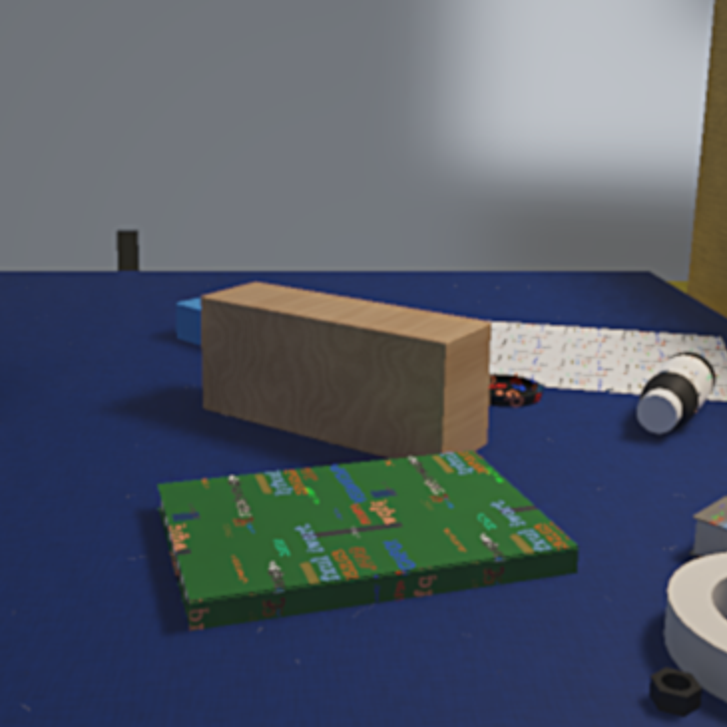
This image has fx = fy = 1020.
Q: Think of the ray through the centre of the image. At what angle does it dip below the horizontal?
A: 17 deg
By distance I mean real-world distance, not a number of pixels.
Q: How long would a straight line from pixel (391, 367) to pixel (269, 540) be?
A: 182mm
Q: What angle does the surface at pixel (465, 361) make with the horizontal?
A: 90 deg
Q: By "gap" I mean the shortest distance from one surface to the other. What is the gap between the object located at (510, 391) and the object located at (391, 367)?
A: 78mm
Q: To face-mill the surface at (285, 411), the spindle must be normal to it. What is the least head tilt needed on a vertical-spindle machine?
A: 90 deg
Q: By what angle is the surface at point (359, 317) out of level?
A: 2 deg
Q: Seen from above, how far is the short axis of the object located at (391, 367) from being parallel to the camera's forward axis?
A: 34 deg
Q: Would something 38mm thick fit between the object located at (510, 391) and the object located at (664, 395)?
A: Yep
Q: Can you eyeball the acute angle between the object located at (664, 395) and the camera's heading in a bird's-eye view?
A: 29 deg
